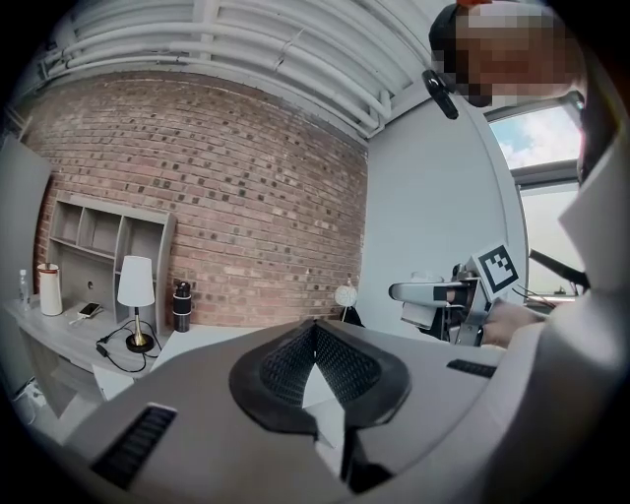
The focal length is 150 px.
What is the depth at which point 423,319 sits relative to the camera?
7.46 inches

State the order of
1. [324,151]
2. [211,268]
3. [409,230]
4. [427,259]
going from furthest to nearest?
[324,151] > [409,230] > [427,259] > [211,268]

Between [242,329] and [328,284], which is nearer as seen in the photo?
[242,329]

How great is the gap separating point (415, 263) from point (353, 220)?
615mm

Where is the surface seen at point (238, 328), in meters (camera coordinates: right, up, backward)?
(-0.447, -0.474, -0.779)

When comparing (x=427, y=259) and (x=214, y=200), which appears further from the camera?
(x=427, y=259)

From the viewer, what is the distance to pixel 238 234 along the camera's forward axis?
2.689 ft

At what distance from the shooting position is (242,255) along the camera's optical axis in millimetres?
829

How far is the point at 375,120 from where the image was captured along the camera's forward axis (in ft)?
3.523

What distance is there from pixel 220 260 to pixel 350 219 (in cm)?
103.7

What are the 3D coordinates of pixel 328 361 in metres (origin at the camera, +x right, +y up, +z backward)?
(0.010, -0.078, -0.088)

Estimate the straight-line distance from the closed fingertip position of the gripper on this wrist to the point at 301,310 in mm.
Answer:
976

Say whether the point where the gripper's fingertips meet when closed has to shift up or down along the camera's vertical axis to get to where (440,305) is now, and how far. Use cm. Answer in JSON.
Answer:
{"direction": "down", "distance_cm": 2.0}

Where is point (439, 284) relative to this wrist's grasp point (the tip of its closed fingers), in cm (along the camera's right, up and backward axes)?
(15.7, 0.7, -4.8)

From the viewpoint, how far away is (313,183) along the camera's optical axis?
1.086 meters

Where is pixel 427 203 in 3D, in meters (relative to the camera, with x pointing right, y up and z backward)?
(0.859, 0.348, -0.934)

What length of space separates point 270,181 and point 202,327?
983mm

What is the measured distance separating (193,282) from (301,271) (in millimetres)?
670

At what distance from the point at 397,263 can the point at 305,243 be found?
2.352 feet

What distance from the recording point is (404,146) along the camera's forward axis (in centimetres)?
113.5

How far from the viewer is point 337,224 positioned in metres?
1.185

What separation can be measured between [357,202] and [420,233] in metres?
0.616

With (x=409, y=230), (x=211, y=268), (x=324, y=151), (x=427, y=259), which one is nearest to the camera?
(x=211, y=268)

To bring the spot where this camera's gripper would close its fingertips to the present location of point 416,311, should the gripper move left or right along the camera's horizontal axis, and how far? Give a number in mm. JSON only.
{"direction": "right", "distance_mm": 154}

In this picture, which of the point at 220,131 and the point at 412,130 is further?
the point at 412,130

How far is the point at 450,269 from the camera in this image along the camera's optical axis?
0.754m

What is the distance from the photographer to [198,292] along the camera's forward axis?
2.278 ft
